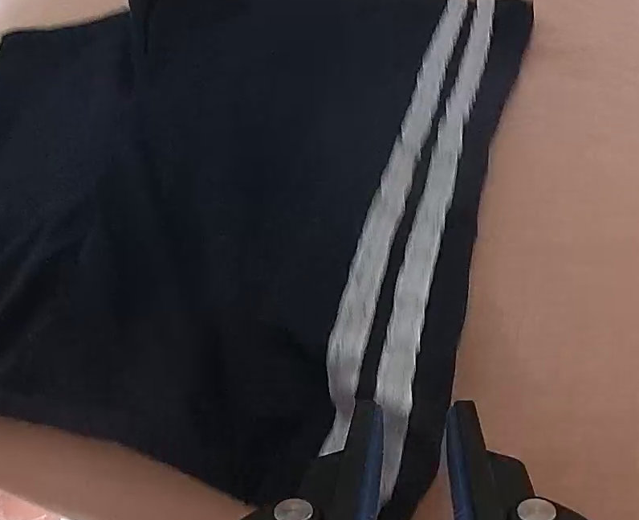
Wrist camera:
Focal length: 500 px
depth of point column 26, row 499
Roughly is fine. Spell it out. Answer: Twenty-three centimetres
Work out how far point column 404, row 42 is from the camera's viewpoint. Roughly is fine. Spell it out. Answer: Twenty-eight centimetres
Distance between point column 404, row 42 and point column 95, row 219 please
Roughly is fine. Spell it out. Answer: Twenty-one centimetres
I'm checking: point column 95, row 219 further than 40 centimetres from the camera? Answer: No
